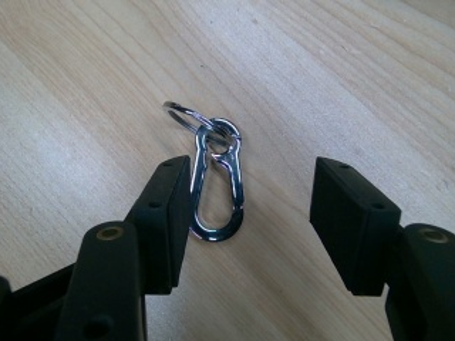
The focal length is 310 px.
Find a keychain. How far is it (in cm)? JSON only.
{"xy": [218, 134], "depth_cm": 12.9}
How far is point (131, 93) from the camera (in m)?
0.131
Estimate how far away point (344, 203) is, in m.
0.081
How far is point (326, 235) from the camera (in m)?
0.092
